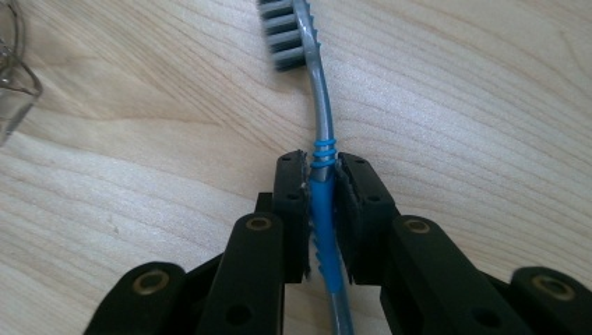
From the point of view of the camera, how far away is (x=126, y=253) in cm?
11.5

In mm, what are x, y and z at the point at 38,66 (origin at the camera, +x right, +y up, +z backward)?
(-100, 39, -117)

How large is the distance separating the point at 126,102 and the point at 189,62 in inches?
1.13

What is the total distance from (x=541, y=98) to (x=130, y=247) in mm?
168

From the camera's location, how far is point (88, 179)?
0.116 m

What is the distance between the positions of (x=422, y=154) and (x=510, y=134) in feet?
0.115

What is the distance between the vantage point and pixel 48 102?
116 millimetres

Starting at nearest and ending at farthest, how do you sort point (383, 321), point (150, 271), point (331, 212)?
point (150, 271) → point (331, 212) → point (383, 321)

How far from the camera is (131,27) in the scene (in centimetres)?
11.7

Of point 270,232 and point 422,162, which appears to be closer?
point 270,232

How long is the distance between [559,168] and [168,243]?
0.152 meters

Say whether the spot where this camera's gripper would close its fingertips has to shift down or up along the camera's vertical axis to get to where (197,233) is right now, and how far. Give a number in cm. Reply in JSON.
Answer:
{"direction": "down", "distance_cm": 1.9}

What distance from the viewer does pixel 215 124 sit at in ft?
0.380

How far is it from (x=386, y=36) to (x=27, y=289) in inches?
6.60

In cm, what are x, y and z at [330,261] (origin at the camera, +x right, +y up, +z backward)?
(1.0, -2.8, -9.1)

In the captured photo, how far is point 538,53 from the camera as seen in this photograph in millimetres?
117

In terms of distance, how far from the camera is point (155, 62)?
117 mm

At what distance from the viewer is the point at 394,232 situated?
0.230ft

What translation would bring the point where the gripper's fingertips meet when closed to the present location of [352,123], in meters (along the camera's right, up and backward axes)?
(0.013, 0.023, -0.004)

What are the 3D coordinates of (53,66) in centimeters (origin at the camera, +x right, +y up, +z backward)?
(-9.4, 3.9, -11.7)

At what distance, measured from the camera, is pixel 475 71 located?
11.7cm

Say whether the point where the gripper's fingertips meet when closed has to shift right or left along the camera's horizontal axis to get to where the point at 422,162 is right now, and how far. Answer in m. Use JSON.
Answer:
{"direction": "right", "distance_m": 0.040}

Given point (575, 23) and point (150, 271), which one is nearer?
point (150, 271)

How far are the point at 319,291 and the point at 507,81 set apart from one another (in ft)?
0.353

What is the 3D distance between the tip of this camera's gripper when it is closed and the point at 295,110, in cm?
3.0

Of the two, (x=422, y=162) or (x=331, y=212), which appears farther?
(x=422, y=162)

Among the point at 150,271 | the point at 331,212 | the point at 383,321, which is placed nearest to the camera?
the point at 150,271
